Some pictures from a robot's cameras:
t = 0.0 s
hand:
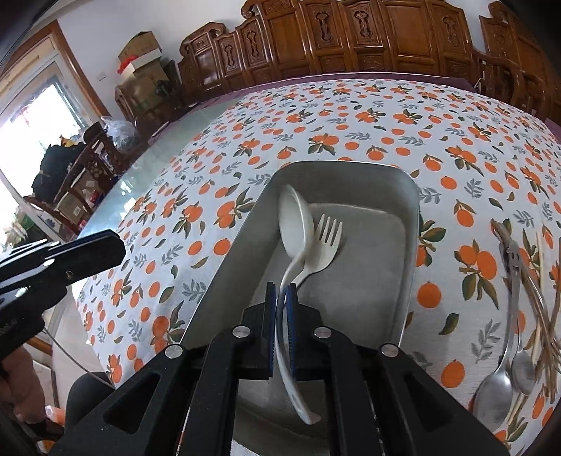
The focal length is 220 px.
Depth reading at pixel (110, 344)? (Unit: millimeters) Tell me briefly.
It's roughly 199 millimeters from the lens.
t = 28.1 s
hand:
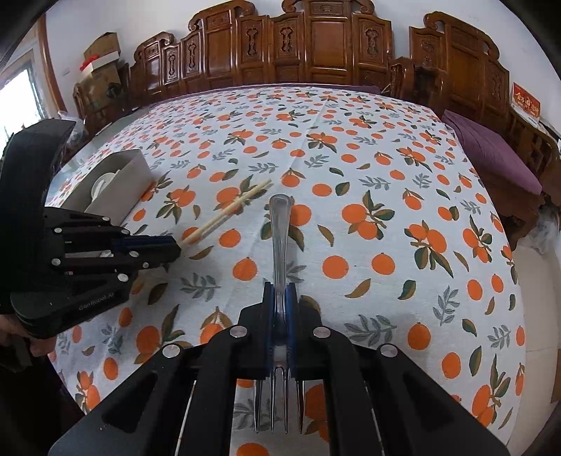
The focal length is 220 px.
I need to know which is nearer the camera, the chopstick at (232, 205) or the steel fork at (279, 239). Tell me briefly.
That would be the steel fork.
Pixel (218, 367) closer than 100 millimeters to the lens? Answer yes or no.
yes
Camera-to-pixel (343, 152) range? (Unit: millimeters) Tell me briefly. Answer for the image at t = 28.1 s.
Looks like 270 millimeters.
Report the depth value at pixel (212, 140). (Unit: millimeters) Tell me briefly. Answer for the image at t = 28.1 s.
It's roughly 333 millimeters from the lens.
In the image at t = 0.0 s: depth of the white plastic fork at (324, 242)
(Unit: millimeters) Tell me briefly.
The depth is 178 millimeters.
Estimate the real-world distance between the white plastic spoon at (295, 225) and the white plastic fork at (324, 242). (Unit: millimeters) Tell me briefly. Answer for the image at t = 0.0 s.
Roughly 29 millimeters in a straight line.
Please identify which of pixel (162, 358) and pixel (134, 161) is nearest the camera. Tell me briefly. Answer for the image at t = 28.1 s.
Pixel (162, 358), I think.
